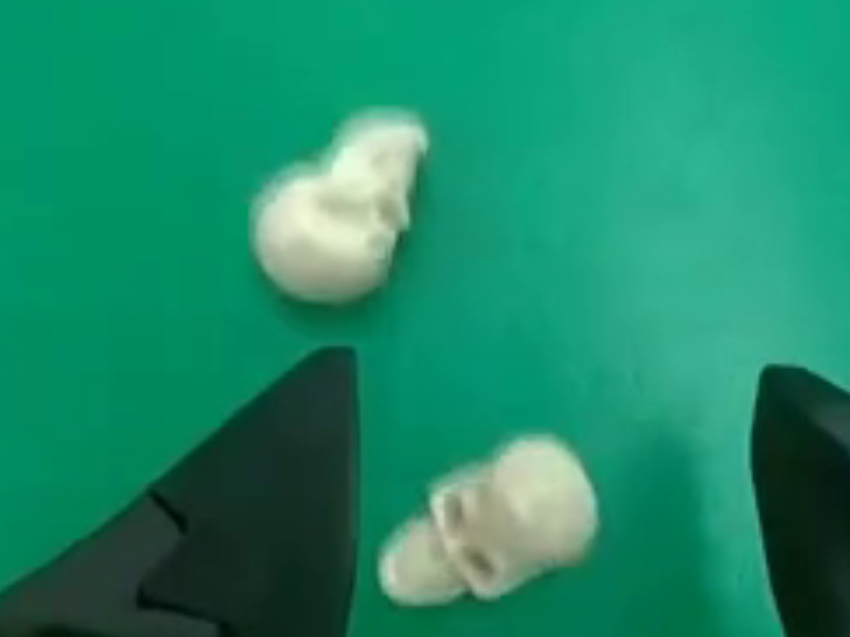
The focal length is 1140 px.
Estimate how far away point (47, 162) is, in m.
0.149
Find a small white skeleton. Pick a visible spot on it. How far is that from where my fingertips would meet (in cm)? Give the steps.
Where the fingertips would meet: pixel (555, 414), depth ≈ 10.9 cm
Small white skeleton: pixel (330, 215), depth ≈ 13.6 cm
Ahead = object depth − fingertip depth = 13.6 − 10.9 = 2.7 cm
Right of the fingertips ≈ -2.4 cm
Down from the fingertips ≈ -1.9 cm
Straight-line distance = √(ahead² + right² + down²) = √(2.7² + (-2.4)² + (-1.9)²) = 4.1 cm
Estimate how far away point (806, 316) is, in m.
0.140
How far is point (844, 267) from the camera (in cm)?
14.2
